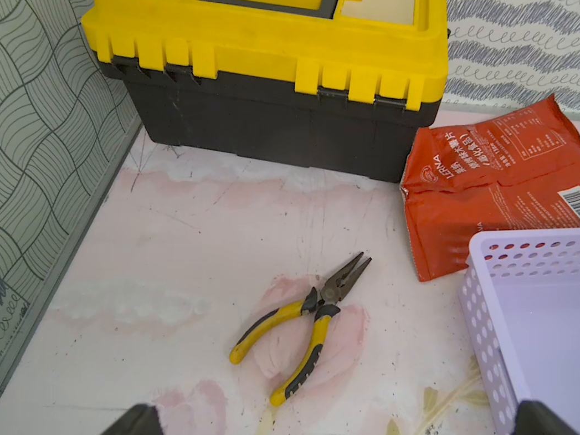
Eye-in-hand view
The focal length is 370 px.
Prompt: Which way in the frame, right or left, does the yellow-and-black toolbox at <275, 54> need to be nudged to align with the gripper?
Response: right

Prompt: Horizontal direction for moving the yellow-and-black toolbox at <275, 54> to the orange-red cassava chips bag at <508, 172>? (left/right)
Response: right

